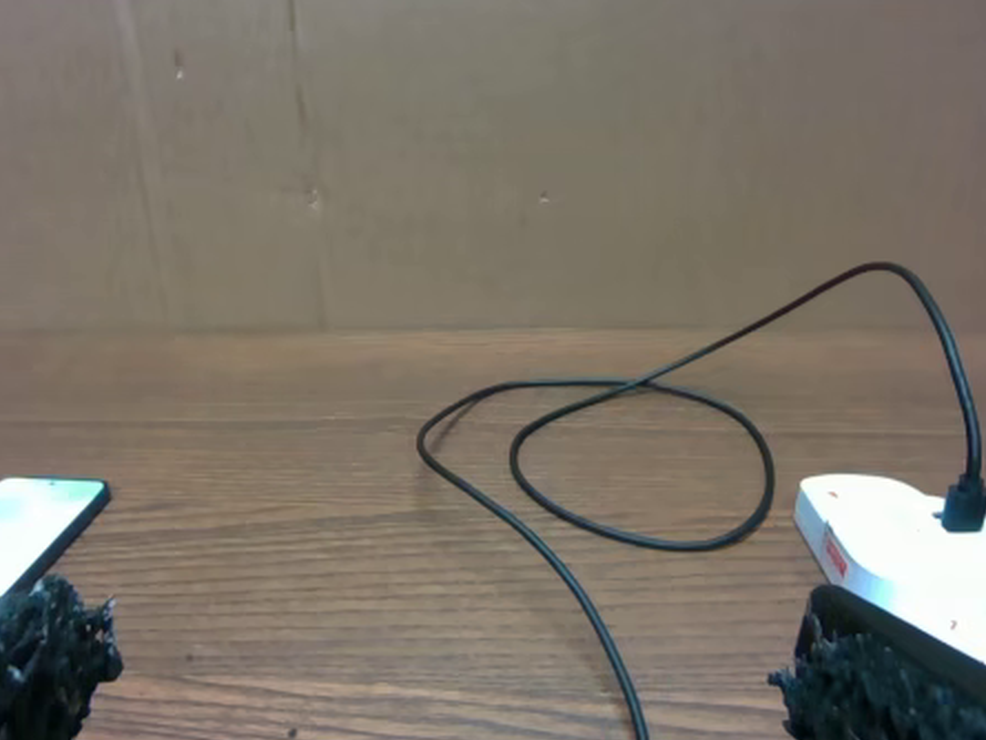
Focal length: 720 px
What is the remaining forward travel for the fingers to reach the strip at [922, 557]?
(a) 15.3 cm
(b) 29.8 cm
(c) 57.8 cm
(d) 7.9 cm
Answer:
(a)
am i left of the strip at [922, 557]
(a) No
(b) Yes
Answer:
(b)
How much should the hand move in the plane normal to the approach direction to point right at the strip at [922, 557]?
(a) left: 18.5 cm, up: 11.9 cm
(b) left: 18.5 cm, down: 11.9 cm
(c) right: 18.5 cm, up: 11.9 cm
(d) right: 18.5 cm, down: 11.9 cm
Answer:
(d)
